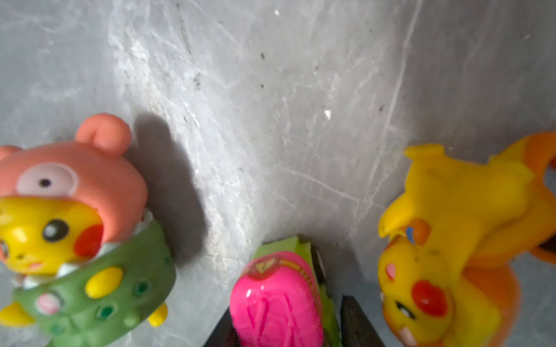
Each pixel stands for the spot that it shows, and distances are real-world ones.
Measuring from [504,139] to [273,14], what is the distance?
9.2cm

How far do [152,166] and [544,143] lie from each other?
0.445 feet

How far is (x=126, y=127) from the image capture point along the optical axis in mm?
86

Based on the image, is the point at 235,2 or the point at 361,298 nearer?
the point at 235,2

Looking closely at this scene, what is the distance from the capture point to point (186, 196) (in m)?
0.10

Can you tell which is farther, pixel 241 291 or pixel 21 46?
pixel 21 46

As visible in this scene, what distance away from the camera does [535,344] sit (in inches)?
4.06

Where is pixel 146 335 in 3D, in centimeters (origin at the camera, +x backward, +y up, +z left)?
(-12.0, -6.8, 5.9)

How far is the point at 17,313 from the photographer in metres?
0.07

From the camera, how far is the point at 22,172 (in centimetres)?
6.8

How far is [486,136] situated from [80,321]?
0.461ft

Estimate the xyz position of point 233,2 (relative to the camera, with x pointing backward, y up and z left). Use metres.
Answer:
(-0.086, 0.054, 0.015)

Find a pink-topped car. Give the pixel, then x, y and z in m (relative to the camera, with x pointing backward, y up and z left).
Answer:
(280, 321), at (-0.072, -0.039, -0.001)

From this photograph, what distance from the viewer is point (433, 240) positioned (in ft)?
0.21

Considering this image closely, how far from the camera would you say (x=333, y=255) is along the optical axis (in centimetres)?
10.3

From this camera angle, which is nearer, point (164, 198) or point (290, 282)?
point (290, 282)

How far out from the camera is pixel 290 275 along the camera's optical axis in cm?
7.3

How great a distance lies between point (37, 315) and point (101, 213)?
1.14 inches
